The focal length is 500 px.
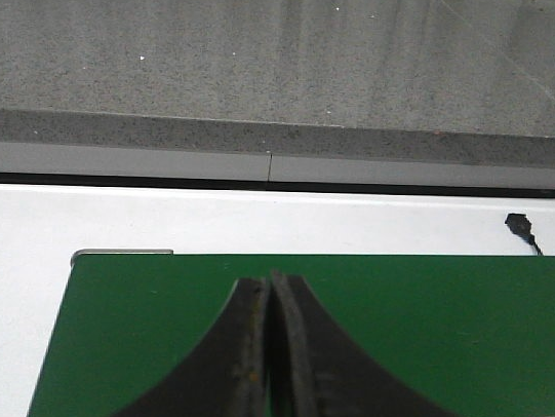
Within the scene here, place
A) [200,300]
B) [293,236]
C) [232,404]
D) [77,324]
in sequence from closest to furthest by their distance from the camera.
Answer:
[232,404], [77,324], [200,300], [293,236]

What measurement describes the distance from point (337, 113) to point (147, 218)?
9.68 inches

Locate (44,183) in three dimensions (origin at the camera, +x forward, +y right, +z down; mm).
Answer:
(581, -270, -29)

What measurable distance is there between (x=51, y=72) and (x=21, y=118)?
0.09 metres

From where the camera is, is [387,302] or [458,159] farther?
[458,159]

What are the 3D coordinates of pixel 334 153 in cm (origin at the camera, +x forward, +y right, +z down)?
(58.3, 6.7, -6.4)

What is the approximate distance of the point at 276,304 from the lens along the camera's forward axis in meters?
0.11

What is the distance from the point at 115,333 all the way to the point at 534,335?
12.03 inches

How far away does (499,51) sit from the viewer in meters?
0.80

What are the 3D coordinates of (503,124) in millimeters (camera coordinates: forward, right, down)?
(597, 264, -98)

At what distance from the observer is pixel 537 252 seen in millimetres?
571

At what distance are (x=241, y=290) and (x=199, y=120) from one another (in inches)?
17.84

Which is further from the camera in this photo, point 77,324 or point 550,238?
point 550,238

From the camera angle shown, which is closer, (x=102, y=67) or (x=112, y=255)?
(x=112, y=255)

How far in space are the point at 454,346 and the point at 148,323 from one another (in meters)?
0.22

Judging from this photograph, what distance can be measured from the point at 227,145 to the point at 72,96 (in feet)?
0.58

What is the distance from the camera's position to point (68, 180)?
586mm

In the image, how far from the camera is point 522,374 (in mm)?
357

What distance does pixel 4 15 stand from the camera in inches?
28.37

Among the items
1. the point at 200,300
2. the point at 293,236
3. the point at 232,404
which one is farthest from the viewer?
the point at 293,236

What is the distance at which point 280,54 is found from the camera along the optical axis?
0.71m

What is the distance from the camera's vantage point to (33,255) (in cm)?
48.9

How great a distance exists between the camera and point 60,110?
0.52 m
